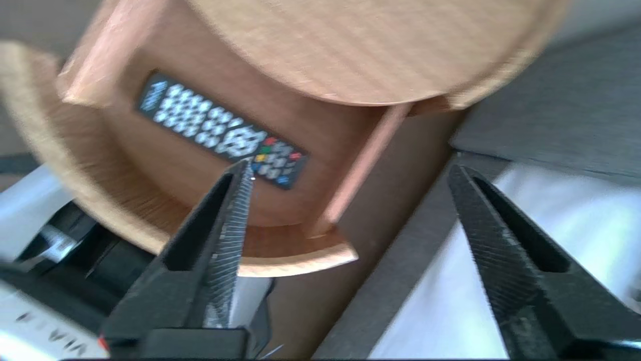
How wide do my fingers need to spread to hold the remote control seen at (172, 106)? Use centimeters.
4.9 cm
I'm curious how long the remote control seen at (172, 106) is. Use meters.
0.185 m
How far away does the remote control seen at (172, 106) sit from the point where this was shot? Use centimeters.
34.3 cm
